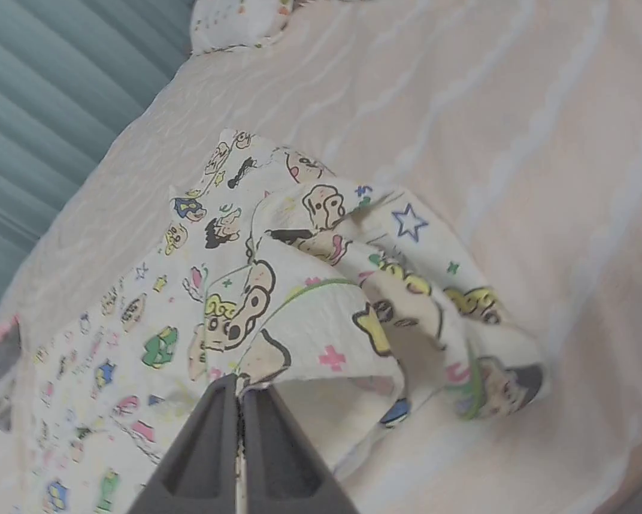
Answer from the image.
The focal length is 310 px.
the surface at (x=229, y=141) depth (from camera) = 0.387 m.
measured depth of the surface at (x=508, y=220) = 0.181 m.
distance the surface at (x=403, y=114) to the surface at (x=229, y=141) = 0.237 m.
